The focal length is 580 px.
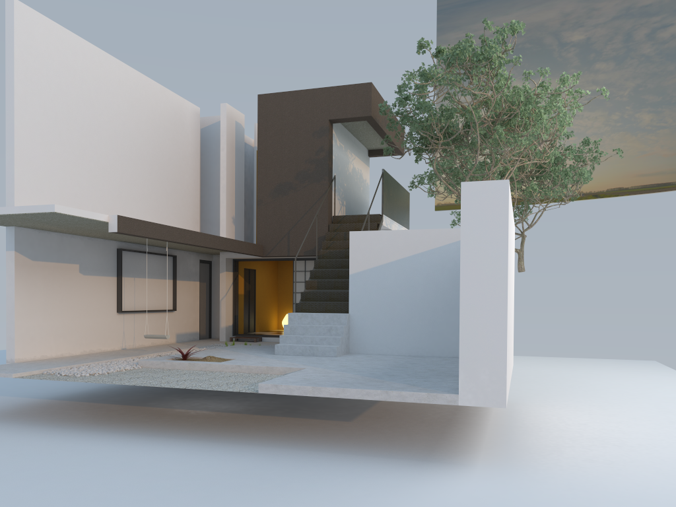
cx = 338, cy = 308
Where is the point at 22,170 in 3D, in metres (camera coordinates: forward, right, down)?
(9.43, -5.11, -2.23)

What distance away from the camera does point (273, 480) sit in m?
5.64

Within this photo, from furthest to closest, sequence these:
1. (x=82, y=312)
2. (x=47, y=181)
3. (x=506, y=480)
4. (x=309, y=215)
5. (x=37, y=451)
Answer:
(x=309, y=215) → (x=82, y=312) → (x=47, y=181) → (x=37, y=451) → (x=506, y=480)

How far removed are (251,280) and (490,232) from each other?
1031 cm

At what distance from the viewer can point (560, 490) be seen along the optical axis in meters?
5.39

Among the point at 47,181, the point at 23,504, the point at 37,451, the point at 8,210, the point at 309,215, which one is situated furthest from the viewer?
the point at 309,215

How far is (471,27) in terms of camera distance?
23874 millimetres

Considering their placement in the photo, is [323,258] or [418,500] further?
[323,258]

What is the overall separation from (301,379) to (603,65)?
1985cm

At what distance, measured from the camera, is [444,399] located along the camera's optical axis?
20.4 ft

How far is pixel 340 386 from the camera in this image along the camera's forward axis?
6.69 metres

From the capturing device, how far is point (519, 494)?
5.29 metres

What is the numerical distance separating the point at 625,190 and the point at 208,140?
1472 centimetres

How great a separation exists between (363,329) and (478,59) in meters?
4.93

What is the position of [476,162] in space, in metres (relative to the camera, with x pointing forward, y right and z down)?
(10.94, 2.59, -2.75)

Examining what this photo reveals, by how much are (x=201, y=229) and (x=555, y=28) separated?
16199 millimetres

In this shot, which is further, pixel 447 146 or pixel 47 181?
pixel 447 146

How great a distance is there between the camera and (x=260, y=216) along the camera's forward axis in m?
13.6

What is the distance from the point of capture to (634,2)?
20537 millimetres

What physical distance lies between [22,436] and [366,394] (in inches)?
174

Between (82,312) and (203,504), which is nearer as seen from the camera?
(203,504)

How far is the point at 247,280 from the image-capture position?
605 inches

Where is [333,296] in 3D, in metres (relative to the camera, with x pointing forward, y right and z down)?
(11.26, -0.10, -0.24)
